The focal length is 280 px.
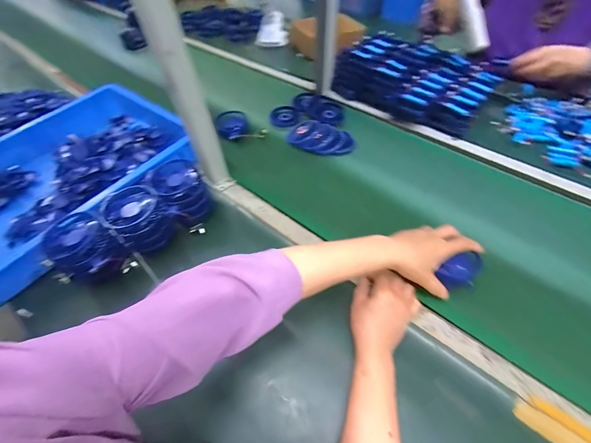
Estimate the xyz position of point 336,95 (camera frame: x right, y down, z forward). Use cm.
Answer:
(11.4, -34.9, 78.5)

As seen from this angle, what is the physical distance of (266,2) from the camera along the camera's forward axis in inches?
36.48

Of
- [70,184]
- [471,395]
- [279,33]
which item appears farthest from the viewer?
[279,33]

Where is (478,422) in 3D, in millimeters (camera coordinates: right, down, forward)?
(231, 253, 358)

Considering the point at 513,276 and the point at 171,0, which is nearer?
the point at 513,276

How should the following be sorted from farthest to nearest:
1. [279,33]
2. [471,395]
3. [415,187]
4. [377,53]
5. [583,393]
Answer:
[279,33] → [377,53] → [415,187] → [583,393] → [471,395]

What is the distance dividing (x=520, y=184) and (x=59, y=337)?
2.622 ft

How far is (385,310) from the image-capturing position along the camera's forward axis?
40.0cm

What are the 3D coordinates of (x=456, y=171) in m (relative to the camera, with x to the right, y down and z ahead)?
(0.372, -0.116, 0.658)

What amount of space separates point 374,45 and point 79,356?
0.896m

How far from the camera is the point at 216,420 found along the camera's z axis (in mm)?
394

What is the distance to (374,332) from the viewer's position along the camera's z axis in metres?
0.385

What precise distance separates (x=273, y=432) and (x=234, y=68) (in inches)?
47.10

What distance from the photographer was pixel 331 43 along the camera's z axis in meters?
0.717

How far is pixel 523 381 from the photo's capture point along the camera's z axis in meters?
0.375

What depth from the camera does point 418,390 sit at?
1.235ft

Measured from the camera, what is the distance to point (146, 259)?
0.537 metres

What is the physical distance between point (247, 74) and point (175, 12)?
0.371 metres

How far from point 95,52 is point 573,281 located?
7.353 ft

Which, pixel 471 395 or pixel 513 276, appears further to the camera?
pixel 513 276

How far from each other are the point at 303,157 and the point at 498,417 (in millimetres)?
587

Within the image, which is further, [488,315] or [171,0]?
[171,0]

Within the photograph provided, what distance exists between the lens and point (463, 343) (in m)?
0.415
